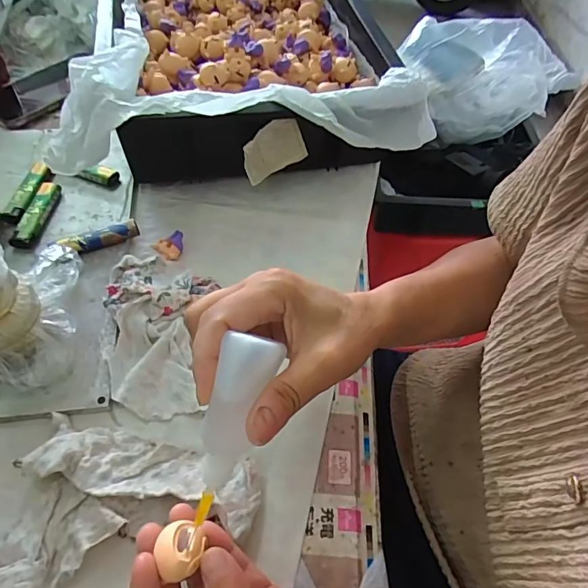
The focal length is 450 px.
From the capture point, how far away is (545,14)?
6.120 ft

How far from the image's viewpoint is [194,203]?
47.7 centimetres

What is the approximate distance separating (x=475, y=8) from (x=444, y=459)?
2503mm

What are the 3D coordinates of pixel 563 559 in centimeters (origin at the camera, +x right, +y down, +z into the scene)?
(13.9, 13.7, 23.4)

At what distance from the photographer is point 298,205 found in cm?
47.9

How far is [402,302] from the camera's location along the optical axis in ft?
1.006

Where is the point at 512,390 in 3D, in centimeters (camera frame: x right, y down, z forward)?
(13.5, 6.0, 28.0)

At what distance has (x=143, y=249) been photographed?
44.1 cm

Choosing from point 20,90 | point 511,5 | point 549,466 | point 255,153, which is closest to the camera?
point 549,466

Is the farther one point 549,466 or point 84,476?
point 84,476

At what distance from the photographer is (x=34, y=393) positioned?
13.35 inches

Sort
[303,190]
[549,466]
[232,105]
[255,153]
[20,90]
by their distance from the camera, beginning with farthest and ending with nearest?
[20,90], [303,190], [255,153], [232,105], [549,466]

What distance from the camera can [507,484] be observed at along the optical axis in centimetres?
27.6

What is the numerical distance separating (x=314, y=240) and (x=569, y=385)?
0.860 feet

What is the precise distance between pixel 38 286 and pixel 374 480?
0.983 ft

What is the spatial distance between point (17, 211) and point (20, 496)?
0.865 ft

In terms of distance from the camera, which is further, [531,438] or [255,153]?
[255,153]

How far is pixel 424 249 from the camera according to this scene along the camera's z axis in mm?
775

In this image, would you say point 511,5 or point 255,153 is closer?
point 255,153

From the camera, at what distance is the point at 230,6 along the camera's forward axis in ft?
2.013

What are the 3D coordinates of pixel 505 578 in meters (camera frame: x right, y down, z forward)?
(0.125, 0.168, 0.269)

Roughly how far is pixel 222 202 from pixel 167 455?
0.867 ft

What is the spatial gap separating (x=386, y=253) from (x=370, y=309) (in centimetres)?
51.0
